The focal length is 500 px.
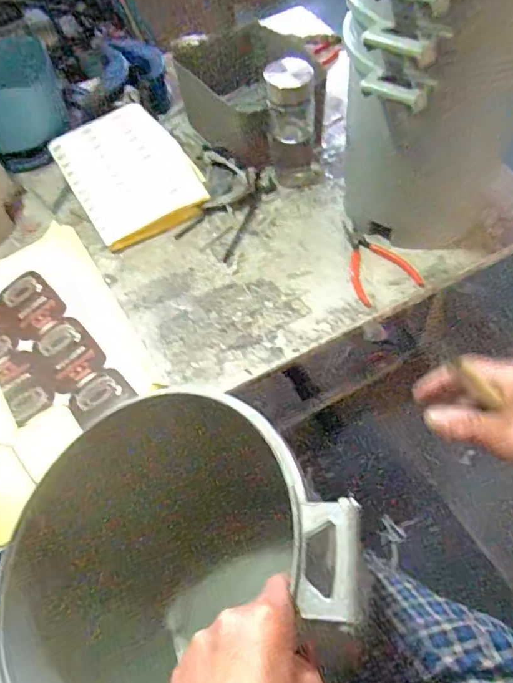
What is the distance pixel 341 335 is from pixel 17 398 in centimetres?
43.1

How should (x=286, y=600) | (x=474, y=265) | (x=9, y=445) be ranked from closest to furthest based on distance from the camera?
1. (x=286, y=600)
2. (x=9, y=445)
3. (x=474, y=265)

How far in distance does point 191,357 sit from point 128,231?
0.836ft

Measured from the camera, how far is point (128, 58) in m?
0.98

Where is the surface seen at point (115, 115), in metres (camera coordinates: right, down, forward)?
(-0.261, -0.421, 0.919)

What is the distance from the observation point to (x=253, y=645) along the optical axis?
9.62 inches

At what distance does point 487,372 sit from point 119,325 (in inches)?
20.00

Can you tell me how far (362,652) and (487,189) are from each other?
2.124 ft

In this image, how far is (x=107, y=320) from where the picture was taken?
0.70m

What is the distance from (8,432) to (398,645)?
0.49m

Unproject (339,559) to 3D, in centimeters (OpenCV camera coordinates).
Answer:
(4.7, 12.3, 28.3)

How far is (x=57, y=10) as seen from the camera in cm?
192.2

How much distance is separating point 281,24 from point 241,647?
126.2 cm

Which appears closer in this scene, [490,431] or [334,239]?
[490,431]

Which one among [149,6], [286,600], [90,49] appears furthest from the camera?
[90,49]

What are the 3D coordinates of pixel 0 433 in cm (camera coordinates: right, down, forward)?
(-31.5, 11.2, 61.6)

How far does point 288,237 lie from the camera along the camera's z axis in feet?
2.50

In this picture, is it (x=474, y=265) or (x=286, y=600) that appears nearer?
(x=286, y=600)

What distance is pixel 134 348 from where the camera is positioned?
2.193 feet

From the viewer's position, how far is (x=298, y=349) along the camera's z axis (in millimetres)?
664

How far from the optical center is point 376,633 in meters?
0.47

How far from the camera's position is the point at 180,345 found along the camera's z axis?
0.67 m

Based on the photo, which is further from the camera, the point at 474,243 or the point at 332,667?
the point at 474,243
